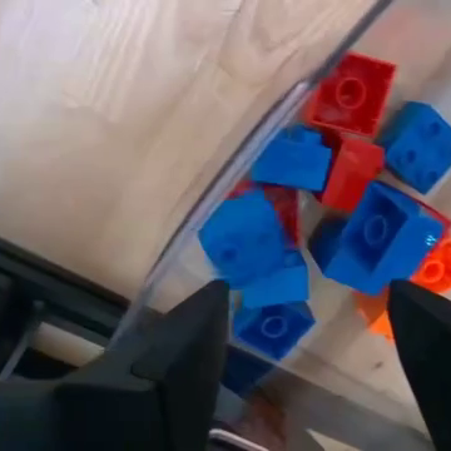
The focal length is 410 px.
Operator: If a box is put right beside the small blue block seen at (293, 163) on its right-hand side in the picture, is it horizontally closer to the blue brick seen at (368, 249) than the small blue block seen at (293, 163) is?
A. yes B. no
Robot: A
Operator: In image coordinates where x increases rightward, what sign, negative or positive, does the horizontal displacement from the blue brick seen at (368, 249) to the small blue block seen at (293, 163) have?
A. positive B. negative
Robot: B
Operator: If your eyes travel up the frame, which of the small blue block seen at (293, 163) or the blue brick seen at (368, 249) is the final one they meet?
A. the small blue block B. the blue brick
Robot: A
